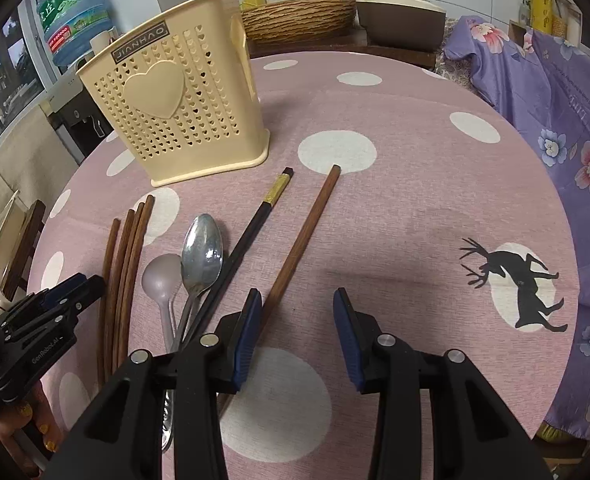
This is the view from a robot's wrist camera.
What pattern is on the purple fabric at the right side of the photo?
It has a floral pattern with pink and blue flowers.
Compute the depth of the table near (414, 200) in camera coordinates. (in centimeters) Number only.
16.2
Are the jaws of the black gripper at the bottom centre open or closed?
Open
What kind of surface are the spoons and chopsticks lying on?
A round table with a pink cover
